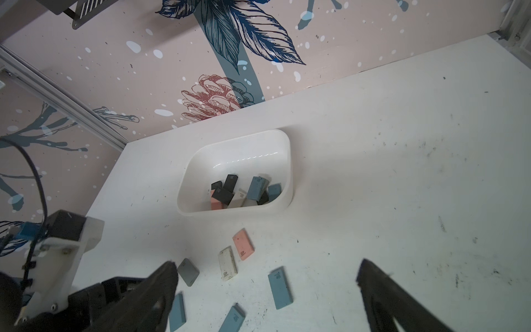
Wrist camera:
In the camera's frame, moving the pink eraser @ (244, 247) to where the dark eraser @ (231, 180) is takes 4 cm left, 11 cm up and 9 cm forward.
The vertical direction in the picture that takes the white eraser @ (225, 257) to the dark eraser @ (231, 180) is up.
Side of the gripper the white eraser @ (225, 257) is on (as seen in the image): left
